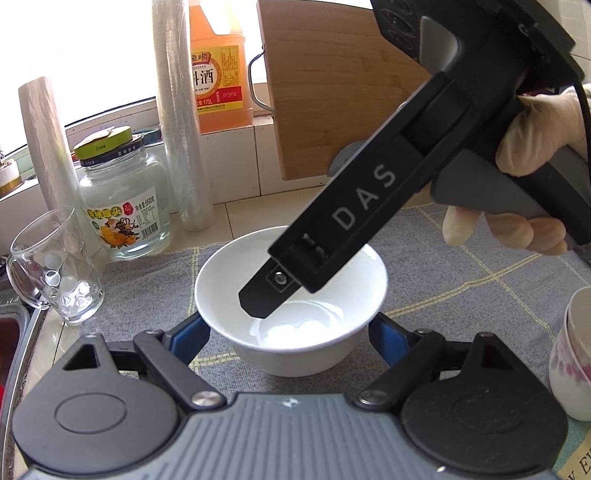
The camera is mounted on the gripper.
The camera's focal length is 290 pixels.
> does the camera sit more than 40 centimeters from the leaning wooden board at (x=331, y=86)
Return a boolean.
False
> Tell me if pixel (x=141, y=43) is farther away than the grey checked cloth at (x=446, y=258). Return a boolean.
True
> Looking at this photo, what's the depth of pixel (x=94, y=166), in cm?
23.9
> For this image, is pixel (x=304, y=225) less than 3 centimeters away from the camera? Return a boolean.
False
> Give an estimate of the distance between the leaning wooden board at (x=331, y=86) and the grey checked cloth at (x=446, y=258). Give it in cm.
24.9
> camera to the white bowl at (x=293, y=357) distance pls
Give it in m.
0.117
